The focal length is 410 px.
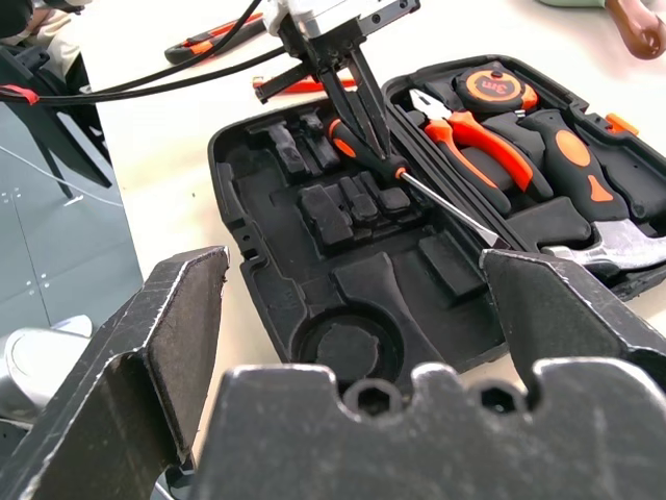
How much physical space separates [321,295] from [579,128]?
0.769 feet

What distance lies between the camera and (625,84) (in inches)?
15.05

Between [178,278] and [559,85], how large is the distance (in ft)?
1.20

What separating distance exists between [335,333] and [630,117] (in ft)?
1.06

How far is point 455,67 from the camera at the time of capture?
36.7cm

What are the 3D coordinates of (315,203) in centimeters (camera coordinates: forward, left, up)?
(27.7, 1.0, 2.9)

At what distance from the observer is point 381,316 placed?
0.739ft

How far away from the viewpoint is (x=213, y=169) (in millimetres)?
299

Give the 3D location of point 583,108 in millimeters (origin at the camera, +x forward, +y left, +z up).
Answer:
(320, -196, 108)

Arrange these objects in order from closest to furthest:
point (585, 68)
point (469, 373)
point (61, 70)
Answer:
point (469, 373) < point (585, 68) < point (61, 70)

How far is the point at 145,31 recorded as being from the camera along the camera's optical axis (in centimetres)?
51.7

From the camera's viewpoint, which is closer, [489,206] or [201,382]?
[201,382]

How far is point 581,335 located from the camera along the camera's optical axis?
6.5 cm

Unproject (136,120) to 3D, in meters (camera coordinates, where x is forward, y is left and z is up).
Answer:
(0.392, 0.185, 0.121)

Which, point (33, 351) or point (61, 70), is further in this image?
point (61, 70)

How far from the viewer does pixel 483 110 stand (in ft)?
1.09

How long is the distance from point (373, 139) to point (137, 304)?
245 mm

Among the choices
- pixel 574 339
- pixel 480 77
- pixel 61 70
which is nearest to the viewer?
pixel 574 339

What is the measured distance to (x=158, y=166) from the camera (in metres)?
0.35

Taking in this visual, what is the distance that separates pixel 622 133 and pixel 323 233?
229 mm

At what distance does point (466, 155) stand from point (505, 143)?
0.03 m

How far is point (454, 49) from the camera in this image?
44.5 cm

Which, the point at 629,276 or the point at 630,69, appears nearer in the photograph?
the point at 629,276
